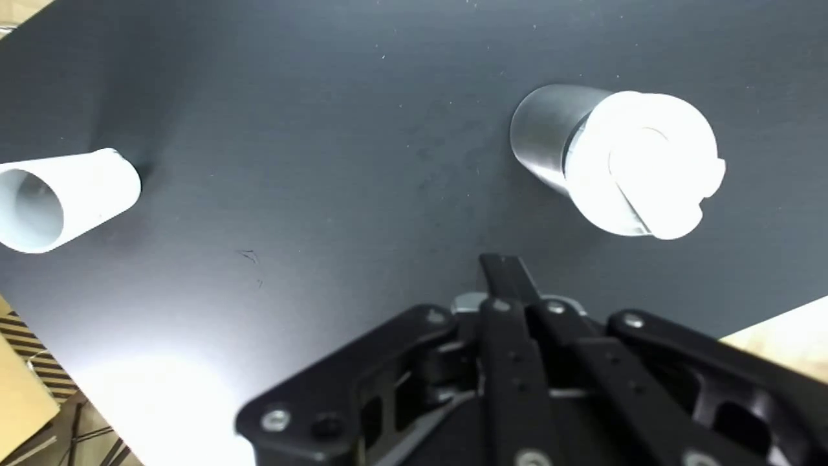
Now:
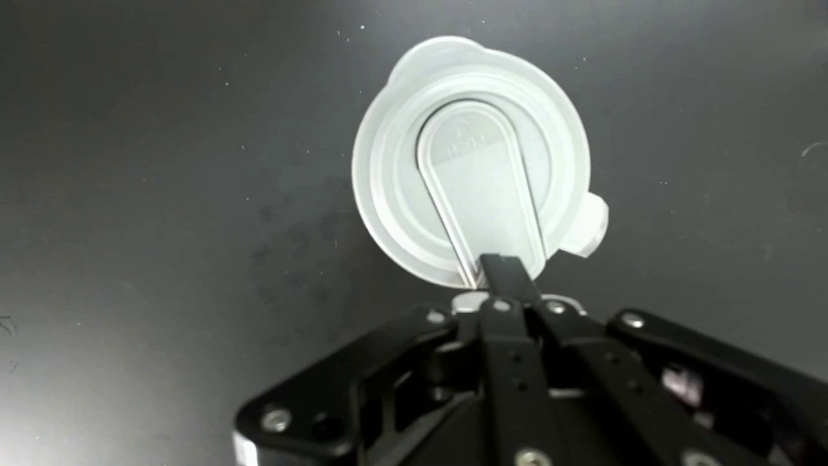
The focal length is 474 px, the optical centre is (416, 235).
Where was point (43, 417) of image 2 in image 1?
[283, 316]
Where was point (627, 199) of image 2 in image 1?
[718, 107]
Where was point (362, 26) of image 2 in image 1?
out of view
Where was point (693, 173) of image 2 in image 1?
[778, 76]
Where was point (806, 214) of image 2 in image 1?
out of view
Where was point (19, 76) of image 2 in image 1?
[230, 73]
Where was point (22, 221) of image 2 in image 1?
[250, 182]
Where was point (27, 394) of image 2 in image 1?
[271, 301]
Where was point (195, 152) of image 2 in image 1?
[366, 114]
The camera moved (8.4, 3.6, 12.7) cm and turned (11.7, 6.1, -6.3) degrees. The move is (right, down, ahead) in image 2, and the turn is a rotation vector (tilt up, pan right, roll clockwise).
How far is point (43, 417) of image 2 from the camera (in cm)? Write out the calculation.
Same point in image 1: (283, 316)
Lens distortion: small
With the camera's turn undone = (283, 316) rotated by (-11.7, -6.1, 6.3) degrees = (203, 406)
Shift in x = 203 − 43 = 160 px
Pixels from centre = 203 − 416 = -213 px
Depth = (focal length × move right − pixels from centre × move ahead) ÷ shift = (474 × 8.4 − (-213) × 12.7) ÷ 160 = (3981.6 − (-2705.1)) ÷ 160 = 6686.7 ÷ 160 = 41.8 cm
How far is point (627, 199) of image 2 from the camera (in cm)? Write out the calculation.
Same point in image 1: (718, 107)
Lens distortion: small
With the camera's turn undone = (718, 107) rotated by (-11.7, -6.1, 6.3) degrees = (651, 239)
Shift in y = 239 − 199 = 40 px
Pixels from centre = 239 − 235 = 4 px
Depth = (focal length × move down − pixels from centre × move ahead) ÷ shift = (474 × 3.6 − 4 × 12.7) ÷ 40 = (1706.4 − 50.8) ÷ 40 = 1655.6 ÷ 40 = 41.4 cm
